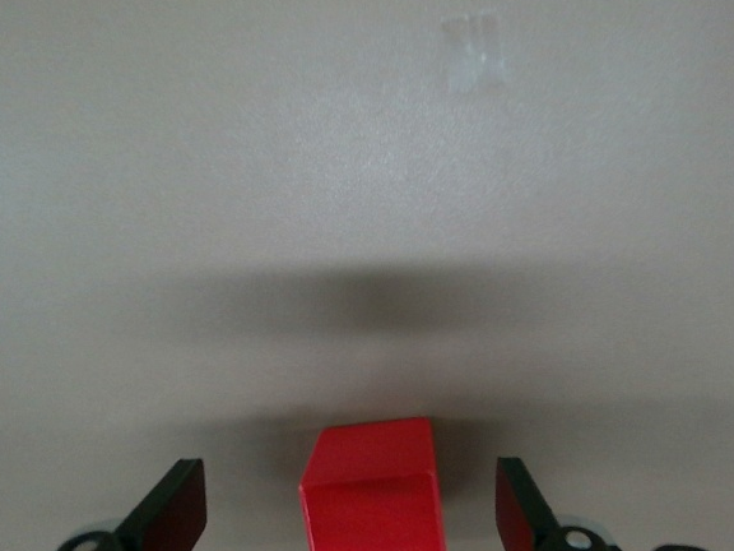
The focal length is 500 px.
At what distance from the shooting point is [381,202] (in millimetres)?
212

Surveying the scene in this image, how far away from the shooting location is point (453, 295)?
0.215 meters

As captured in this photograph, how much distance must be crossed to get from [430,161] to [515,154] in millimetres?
36

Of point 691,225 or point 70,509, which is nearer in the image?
point 691,225

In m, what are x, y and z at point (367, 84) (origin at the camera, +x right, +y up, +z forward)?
(0.000, 0.080, 0.207)

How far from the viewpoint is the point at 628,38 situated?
0.655 feet

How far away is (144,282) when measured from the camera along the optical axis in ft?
0.726

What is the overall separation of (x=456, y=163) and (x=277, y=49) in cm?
8.9

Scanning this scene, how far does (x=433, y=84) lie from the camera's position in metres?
0.206

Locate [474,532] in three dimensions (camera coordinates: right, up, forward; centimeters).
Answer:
(5.0, -12.0, 22.6)

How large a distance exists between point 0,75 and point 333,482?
21.8 cm

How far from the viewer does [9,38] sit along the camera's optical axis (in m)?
0.213

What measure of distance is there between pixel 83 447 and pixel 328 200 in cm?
16.2

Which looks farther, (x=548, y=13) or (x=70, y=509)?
(x=70, y=509)

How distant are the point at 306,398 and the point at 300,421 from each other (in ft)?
0.037

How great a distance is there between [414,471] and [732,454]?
0.505 ft

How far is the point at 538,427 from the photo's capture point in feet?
0.718

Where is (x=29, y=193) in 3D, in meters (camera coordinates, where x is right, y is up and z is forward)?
(-0.148, 0.036, 0.220)

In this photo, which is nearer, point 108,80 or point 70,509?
point 108,80

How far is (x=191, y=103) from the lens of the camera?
0.212 meters

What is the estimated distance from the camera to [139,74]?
212 mm
